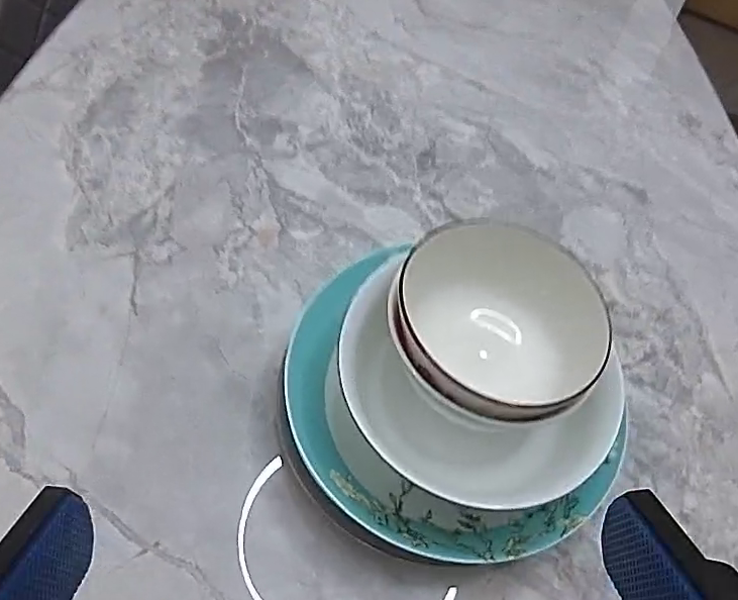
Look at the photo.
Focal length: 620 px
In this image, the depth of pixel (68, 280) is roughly 0.449 meters.
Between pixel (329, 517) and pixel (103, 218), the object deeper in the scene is pixel (103, 218).
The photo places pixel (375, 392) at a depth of 0.344 meters.
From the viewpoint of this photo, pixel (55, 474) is 0.365 meters away.
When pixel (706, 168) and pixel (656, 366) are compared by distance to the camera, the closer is pixel (656, 366).
